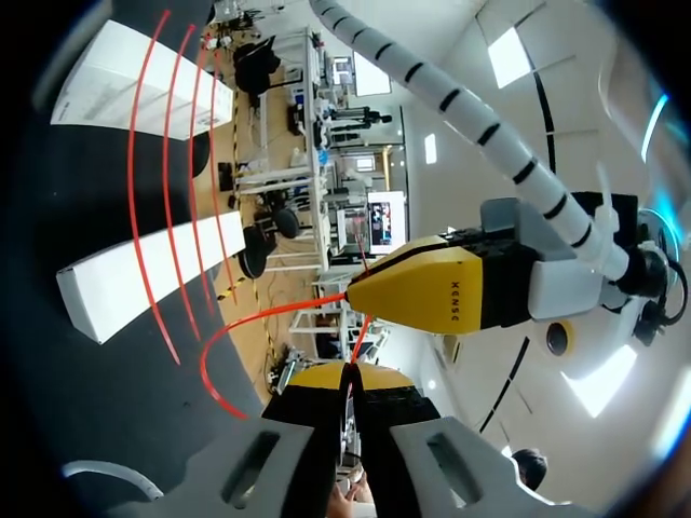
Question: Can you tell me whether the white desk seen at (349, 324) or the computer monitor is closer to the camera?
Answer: The computer monitor.

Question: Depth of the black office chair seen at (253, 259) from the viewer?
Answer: 127.4 cm.

